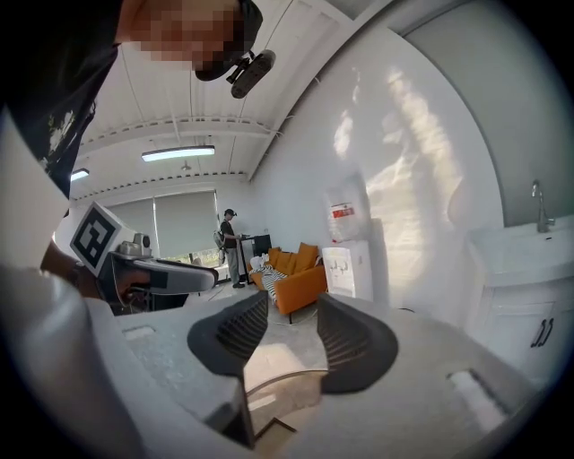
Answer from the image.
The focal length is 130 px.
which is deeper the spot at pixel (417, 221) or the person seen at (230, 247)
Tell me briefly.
The person seen at (230, 247) is further.
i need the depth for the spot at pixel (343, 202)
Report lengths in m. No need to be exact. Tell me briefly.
Around 1.0 m.
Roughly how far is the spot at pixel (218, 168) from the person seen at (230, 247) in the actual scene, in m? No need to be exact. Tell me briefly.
Around 2.0 m.
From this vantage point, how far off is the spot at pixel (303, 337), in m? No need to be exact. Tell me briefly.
Approximately 1.1 m.
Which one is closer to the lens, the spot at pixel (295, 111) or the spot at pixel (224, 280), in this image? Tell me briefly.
the spot at pixel (295, 111)
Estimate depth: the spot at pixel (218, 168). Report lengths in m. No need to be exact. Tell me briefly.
It's about 3.0 m away.
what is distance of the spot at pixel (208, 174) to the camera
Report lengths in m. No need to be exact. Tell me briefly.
The camera is 3.1 m from the spot at pixel (208, 174).
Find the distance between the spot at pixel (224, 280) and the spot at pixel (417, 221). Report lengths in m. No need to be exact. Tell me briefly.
Close to 3.8 m.
